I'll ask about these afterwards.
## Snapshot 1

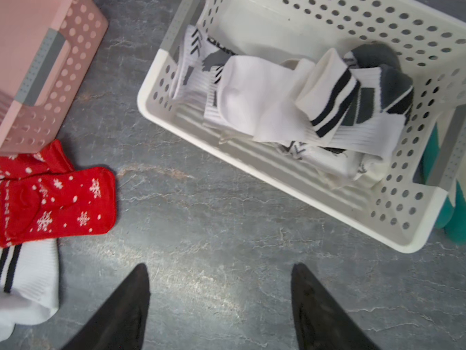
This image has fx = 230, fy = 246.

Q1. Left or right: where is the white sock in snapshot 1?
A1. Left.

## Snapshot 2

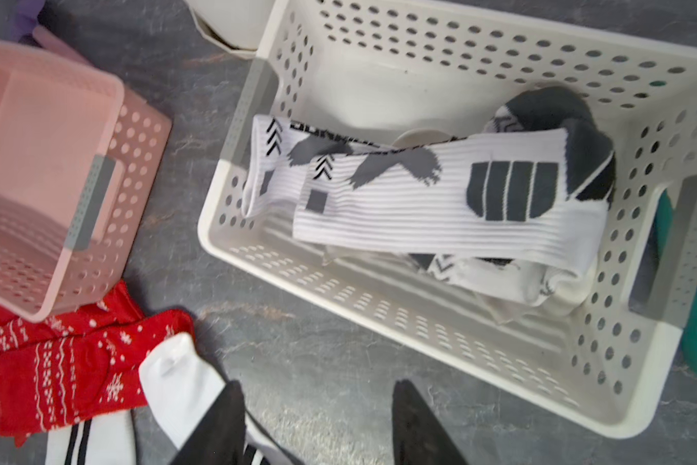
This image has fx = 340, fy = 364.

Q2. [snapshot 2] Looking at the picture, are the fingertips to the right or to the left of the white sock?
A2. Right.

